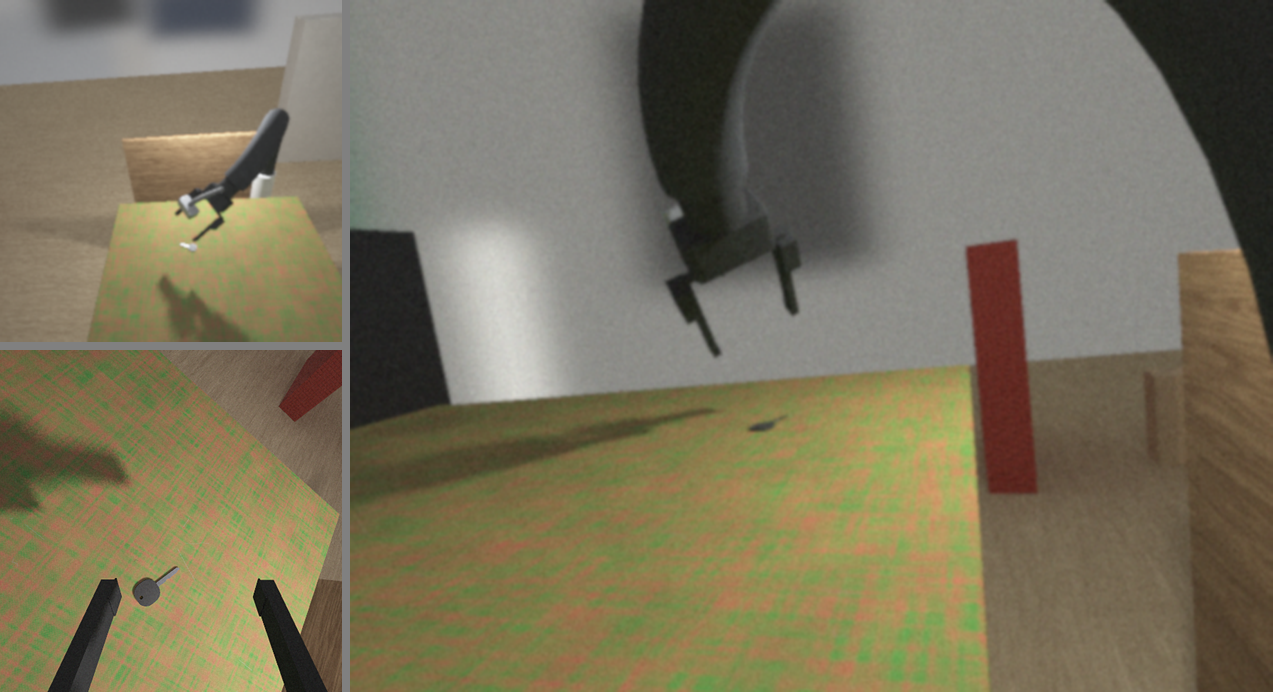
(1) The key located at [150, 589] or the spot at [215, 446]: which one is nearer the camera?
Solution: the key located at [150, 589]
(2) Checking: how far is the spot at [196, 642] from my camera right now?
Solution: 23.1 cm
(3) How far does the spot at [229, 394] lie from the point of view of this shot?
Solution: 138.1 cm
